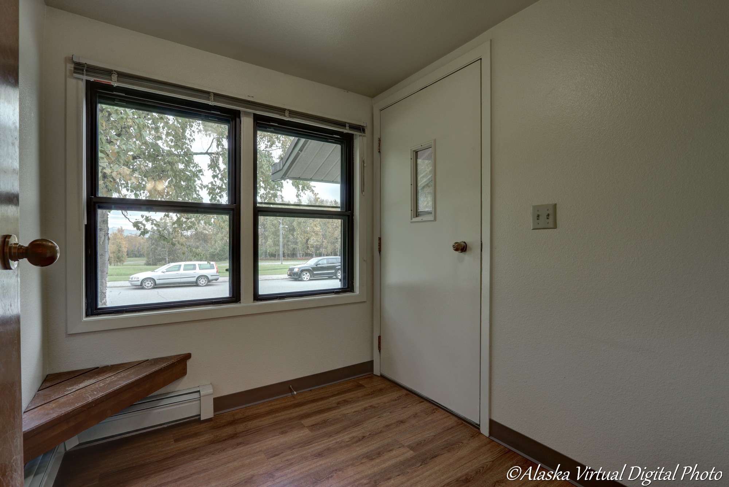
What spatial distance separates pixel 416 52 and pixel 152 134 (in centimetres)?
173

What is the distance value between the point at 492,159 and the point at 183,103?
193 cm

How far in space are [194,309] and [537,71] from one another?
7.82ft

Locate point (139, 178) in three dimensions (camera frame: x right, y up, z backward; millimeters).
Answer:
(-1338, 384, -2053)

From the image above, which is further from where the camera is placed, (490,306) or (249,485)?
(490,306)

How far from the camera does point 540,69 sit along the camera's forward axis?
5.79ft

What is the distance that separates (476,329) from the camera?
81.7 inches

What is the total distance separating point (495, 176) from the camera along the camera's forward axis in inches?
77.7

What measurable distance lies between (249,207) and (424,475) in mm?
1881

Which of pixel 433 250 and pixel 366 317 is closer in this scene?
pixel 433 250

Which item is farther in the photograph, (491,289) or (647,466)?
(491,289)

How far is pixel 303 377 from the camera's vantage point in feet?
8.50

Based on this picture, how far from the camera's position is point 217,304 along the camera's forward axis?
230 cm

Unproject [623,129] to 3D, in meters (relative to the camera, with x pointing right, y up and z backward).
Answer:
(1.10, 0.48, -1.46)

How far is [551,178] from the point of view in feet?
5.63

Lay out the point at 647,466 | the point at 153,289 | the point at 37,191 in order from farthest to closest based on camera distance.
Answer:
the point at 153,289 > the point at 37,191 > the point at 647,466

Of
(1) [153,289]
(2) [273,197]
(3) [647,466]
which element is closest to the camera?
(3) [647,466]

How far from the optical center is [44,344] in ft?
5.79

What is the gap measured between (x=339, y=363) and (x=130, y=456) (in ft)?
4.63

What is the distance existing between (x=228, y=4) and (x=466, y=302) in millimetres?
2115

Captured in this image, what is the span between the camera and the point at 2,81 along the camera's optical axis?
1.97 ft

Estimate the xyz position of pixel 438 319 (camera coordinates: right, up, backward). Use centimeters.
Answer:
(50, -52, -234)

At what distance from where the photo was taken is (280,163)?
8.43ft
